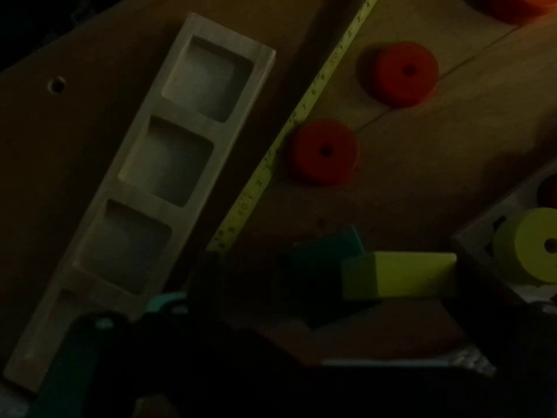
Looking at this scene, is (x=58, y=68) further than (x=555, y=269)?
Yes

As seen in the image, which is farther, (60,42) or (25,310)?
(60,42)

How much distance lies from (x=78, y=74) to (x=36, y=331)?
0.144 m

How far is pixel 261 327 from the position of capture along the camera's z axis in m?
0.228

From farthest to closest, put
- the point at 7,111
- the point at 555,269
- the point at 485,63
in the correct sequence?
the point at 485,63 → the point at 7,111 → the point at 555,269

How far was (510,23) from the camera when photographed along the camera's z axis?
0.862ft

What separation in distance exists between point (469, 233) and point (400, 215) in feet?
0.118

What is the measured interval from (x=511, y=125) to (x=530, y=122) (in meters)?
0.011

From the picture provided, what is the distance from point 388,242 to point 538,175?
0.088m

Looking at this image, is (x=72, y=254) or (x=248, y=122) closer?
(x=72, y=254)

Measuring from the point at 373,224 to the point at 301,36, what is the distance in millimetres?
118

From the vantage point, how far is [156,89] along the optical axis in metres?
0.230

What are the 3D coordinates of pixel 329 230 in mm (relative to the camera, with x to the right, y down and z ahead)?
(28, 12, 238)

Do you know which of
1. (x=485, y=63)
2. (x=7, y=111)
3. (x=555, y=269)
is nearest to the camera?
(x=555, y=269)

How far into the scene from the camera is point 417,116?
25.1 cm

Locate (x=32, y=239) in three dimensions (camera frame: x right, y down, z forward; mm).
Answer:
(-135, 17, 226)

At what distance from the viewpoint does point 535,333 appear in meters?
0.102

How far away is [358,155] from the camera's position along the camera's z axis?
0.805ft

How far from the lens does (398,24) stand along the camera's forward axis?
0.848ft

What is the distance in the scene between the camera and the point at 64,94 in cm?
23.9

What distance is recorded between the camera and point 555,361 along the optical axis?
90 mm

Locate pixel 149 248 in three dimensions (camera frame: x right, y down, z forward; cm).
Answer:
(-6.9, 2.1, 22.5)

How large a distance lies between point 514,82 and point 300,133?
5.19 inches
